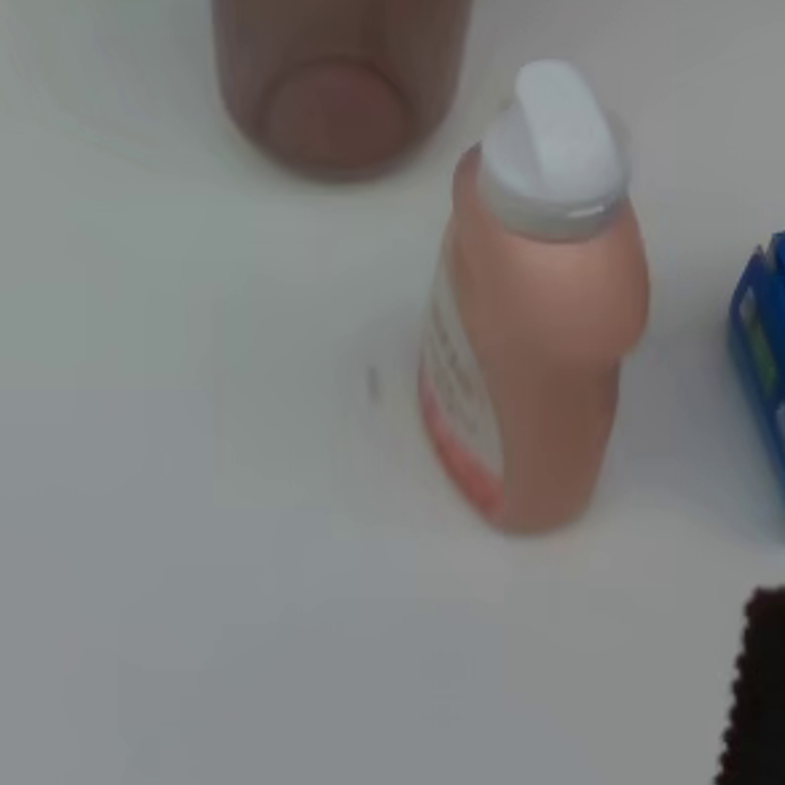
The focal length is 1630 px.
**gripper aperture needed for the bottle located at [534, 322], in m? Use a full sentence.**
The width across the bottle located at [534, 322] works out to 0.046 m.

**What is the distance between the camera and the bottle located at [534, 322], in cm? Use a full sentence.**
From where the picture was taken, the bottle located at [534, 322] is about 31.8 cm away.

